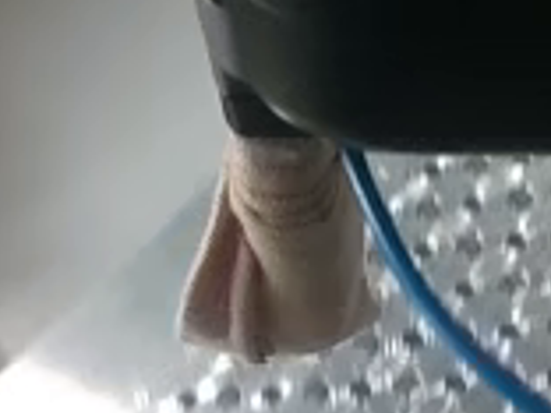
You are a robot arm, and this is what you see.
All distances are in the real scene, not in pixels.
1. What is the distance between the point at [86, 354] and the point at [104, 47], measured point to point? A rough figure will do.
That's roughly 1.30 m.
2. What is the distance between the point at [8, 270] and the point at [358, 390], measured point to point? A rough figure will do.
That's roughly 1.23 m.
3. What is the distance between the point at [217, 368] and the point at [125, 195], measured point to point? A rough figure will do.
That's roughly 1.13 m.
4. Find the depth of the point at [86, 354]. A rough figure will do.
0.35 m from the camera.
